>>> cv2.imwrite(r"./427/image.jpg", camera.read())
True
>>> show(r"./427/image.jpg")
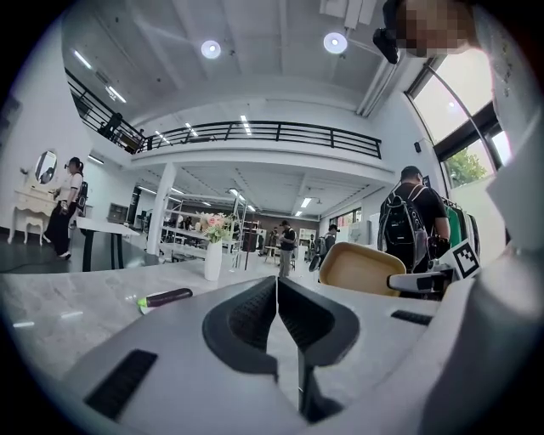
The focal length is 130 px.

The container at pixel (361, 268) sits 0.8 ft from the camera.
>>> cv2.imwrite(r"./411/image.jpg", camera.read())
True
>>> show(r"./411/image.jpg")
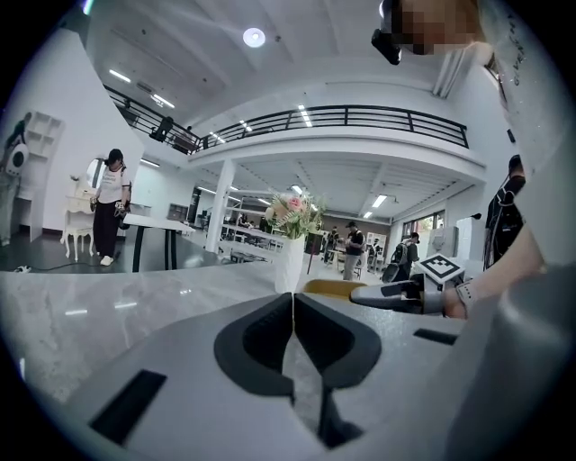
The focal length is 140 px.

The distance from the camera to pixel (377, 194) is 11.7 ft.
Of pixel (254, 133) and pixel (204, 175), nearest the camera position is pixel (254, 133).
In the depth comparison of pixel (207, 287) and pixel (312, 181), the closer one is pixel (207, 287).
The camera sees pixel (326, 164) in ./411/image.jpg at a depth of 9.5 ft.
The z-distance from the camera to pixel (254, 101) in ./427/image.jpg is 10.6 ft.
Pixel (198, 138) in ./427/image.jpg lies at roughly 9.6 ft from the camera.
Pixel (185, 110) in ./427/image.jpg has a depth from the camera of 11.5 ft.
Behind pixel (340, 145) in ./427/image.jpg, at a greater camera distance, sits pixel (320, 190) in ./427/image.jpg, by 4.3 ft.
